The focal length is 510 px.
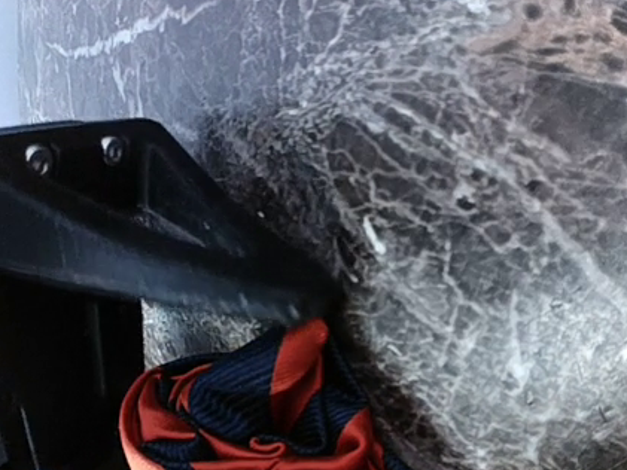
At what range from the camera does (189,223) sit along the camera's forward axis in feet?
0.35

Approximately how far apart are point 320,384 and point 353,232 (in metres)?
0.03

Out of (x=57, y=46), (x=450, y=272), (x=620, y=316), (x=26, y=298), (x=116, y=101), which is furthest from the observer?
(x=57, y=46)

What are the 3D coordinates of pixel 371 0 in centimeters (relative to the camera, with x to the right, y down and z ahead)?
(0.9, -3.6, 7.3)

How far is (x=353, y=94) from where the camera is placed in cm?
8.0

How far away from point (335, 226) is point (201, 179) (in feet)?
0.12

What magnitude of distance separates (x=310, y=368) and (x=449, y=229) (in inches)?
1.52

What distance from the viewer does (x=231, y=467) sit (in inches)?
3.18

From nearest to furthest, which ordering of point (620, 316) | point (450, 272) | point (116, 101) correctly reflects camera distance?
point (620, 316) → point (450, 272) → point (116, 101)

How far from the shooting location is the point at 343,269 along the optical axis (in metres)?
0.09

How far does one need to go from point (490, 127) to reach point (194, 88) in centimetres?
8.8

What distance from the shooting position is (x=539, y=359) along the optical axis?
60mm

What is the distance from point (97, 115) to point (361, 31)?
177mm

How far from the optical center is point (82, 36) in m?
0.22

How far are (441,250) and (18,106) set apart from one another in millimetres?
638

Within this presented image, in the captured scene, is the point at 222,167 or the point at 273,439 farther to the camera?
the point at 222,167

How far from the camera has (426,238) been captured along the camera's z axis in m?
0.07

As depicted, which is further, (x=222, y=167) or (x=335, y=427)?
(x=222, y=167)

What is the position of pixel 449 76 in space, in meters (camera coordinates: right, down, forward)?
(0.018, -0.021, 0.064)

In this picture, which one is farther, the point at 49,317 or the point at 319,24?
the point at 49,317

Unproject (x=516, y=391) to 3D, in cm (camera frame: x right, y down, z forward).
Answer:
(2.8, 2.1, 6.4)

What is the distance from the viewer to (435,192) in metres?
0.07

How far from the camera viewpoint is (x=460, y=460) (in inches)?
2.91
